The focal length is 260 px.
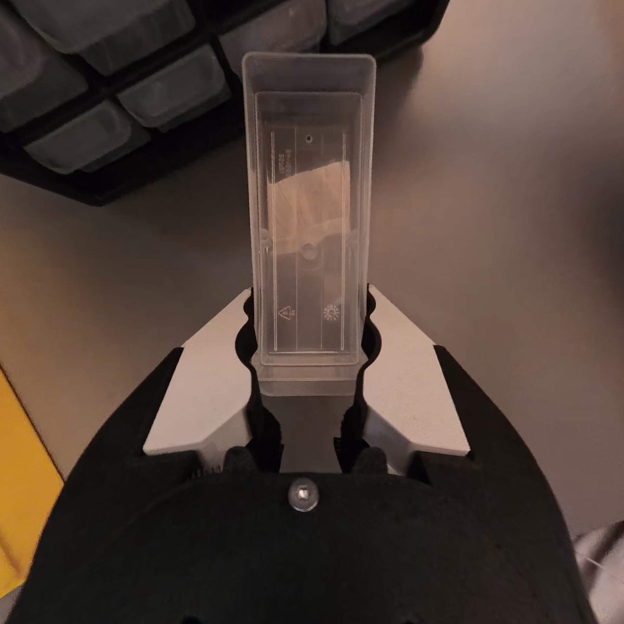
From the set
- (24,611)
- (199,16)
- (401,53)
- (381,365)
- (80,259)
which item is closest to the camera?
(24,611)

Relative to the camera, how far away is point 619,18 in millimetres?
168

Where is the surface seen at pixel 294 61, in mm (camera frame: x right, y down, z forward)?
(-7, -110, 115)

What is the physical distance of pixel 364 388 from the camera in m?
0.08

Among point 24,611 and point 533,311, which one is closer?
point 24,611

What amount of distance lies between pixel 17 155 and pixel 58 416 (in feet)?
0.65

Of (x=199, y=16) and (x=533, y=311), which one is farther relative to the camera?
(x=533, y=311)

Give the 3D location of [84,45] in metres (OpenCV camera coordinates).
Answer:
(-0.089, -0.104, 0.102)

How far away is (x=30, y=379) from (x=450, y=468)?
1.019 ft

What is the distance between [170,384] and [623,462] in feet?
0.99

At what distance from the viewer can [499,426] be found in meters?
0.07

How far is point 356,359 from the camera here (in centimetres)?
14.0

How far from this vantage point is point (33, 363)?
0.711 feet

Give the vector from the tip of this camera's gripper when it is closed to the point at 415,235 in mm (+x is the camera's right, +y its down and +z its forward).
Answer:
(75, -40, 35)

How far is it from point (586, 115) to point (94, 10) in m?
0.27

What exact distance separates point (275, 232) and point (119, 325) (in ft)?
0.52

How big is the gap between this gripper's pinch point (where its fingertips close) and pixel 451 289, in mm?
108

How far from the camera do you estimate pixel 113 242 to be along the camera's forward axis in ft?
0.67

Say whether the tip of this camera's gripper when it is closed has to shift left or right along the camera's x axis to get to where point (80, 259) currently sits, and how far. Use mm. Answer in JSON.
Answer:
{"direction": "left", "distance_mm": 183}

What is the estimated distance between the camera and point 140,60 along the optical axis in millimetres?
126

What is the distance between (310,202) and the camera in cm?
14.1

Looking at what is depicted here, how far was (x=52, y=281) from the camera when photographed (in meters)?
0.21

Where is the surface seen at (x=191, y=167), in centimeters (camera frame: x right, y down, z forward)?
(-9.0, -10.8, 19.5)

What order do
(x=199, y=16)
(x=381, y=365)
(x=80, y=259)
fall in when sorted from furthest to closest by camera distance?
(x=80, y=259) → (x=199, y=16) → (x=381, y=365)

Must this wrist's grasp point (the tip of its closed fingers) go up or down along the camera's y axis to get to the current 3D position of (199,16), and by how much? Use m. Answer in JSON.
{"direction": "up", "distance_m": 0.120}

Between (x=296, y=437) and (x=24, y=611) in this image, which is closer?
(x=24, y=611)

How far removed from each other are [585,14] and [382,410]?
28.7 centimetres
